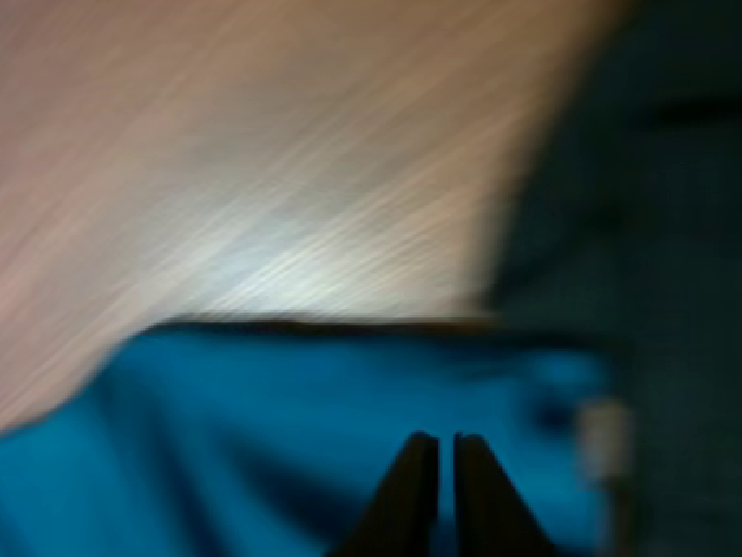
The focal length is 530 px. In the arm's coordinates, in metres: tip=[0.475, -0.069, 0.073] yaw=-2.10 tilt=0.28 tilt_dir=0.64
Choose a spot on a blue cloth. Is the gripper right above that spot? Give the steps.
Blue cloth: at (216, 452)
Where the gripper would land: (511, 292)
Error right in the picture ~ -0.132 m
Error up in the picture ~ -0.095 m
Picture right, in the arm's axes = (cos(yaw), sin(yaw)) = (cos(-2.10), sin(-2.10)) = (-0.505, -0.863)
Picture up, in the arm's axes = (-sin(yaw), cos(yaw)) = (0.863, -0.505)
Move = error right * picture right + error up * picture up = -0.132 * (-0.505, -0.863) + (-0.095) * (0.863, -0.505) = (-0.015, 0.162) m
Goal = tip + move = (0.475, -0.069) + (-0.015, 0.162) = (0.460, 0.093) m
Distance to move = sqrt((-0.015)**2 + 0.162**2) = 0.163 m
Lined up (within 0.02 m)? 0.163 >= 0.02, so no
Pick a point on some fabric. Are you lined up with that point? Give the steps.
Fabric: at (736, 242)
Where the gripper would land: (511, 292)
Error right in the picture ~ 0.063 m
Error up in the picture ~ 0.023 m
Picture right, in the arm's axes = (cos(yaw), sin(yaw)) = (cos(-2.10), sin(-2.10)) = (-0.505, -0.863)
Picture up, in the arm's axes = (-sin(yaw), cos(yaw)) = (0.863, -0.505)
Move = error right * picture right + error up * picture up = 0.063 * (-0.505, -0.863) + 0.023 * (0.863, -0.505) = (-0.012, -0.066) m
Goal = tip + move = (0.475, -0.069) + (-0.012, -0.066) = (0.463, -0.135) m
Distance to move = sqrt((-0.012)**2 + (-0.066)**2) = 0.067 m
Lined up (within 0.02 m)? 0.067 >= 0.02, so no
